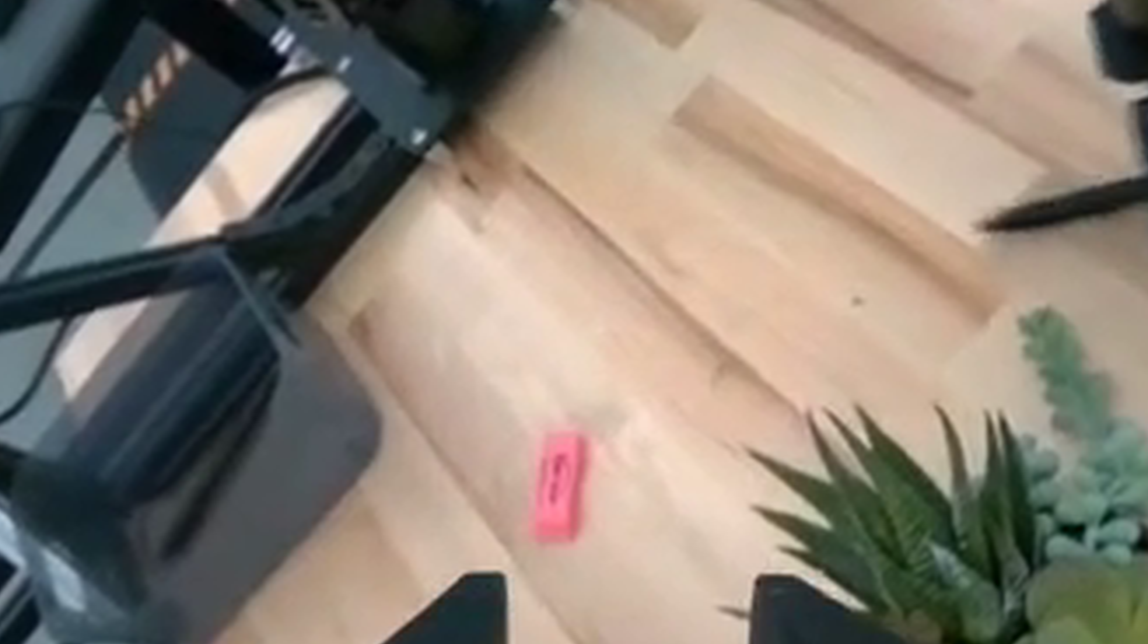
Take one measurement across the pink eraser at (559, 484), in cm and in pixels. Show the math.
True size ≈ 5.1 cm
Edges: (553, 541), (565, 433)
Size in pixels = √((565 − 553)² + (541 − 433)²) = 109 px
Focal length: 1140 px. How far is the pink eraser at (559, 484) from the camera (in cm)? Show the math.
Distance from the camera = focal length × true size ÷ size in pixels = 1140 × 5.1 ÷ 109 = 53.3 cm
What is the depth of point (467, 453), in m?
0.570
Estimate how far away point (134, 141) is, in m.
2.693
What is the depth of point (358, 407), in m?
0.595
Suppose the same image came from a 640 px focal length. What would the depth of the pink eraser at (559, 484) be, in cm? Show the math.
Distance from the camera = focal length × true size ÷ size in pixels = 640 × 5.1 ÷ 109 = 29.9 cm
